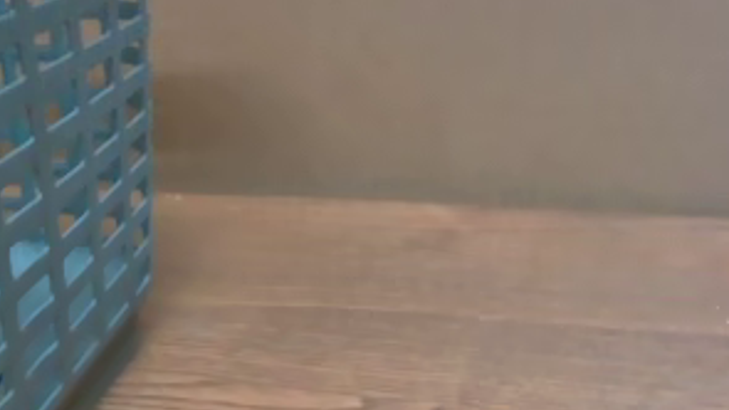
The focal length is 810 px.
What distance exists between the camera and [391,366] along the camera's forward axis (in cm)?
42.8

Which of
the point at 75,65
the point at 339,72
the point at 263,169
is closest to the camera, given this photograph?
the point at 75,65

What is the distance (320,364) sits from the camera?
1.408 ft

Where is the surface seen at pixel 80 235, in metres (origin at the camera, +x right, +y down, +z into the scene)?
(-0.118, 0.012, 0.323)

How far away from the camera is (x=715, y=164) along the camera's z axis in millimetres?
597

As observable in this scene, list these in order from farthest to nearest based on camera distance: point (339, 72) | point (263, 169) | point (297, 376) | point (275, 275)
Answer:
point (263, 169), point (339, 72), point (275, 275), point (297, 376)

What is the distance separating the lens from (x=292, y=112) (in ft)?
2.103

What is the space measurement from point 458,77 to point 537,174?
0.093m

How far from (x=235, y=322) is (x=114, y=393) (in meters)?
0.091

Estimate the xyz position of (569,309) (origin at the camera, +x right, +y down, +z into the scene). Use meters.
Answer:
(0.116, 0.062, 0.481)

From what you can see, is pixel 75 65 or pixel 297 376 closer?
pixel 75 65

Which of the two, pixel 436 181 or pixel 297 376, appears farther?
pixel 436 181

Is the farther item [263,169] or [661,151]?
[263,169]

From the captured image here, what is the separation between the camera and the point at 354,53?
2.014 feet

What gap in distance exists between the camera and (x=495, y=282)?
513mm

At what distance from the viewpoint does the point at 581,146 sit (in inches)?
23.95

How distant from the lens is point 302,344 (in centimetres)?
44.5

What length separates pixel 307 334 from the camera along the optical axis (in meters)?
0.456

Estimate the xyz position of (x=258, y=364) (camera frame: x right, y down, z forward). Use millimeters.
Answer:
(-58, 87, 428)

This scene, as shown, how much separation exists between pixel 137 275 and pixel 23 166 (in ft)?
0.423

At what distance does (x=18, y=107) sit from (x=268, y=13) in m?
0.362

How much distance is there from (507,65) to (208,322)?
0.929 ft

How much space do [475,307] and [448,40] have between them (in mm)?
209
